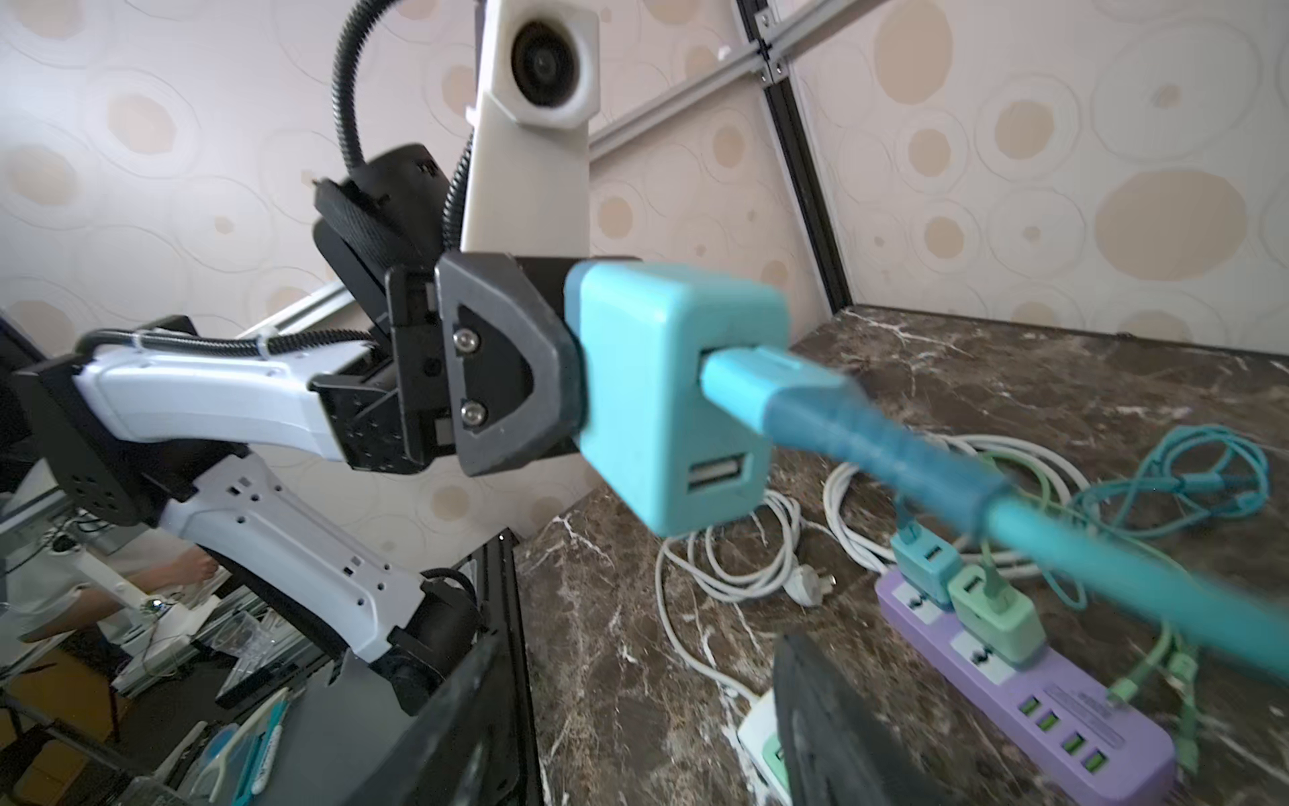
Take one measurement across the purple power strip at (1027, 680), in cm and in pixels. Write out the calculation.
Real span ≈ 5.4 cm
Edges: (996, 724), (1051, 649)
Span in pixels = sqrt((1051 - 996)^2 + (724 - 649)^2) = 93 px
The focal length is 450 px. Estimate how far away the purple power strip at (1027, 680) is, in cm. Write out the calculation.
Depth = focal length * real span / span in pixels = 450 * 5.4 / 93 = 26.1 cm
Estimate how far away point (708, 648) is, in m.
0.420
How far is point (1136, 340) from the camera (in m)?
0.468
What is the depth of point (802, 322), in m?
0.875
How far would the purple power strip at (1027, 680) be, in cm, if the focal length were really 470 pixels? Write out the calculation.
Depth = focal length * real span / span in pixels = 470 * 5.4 / 93 = 27.3 cm
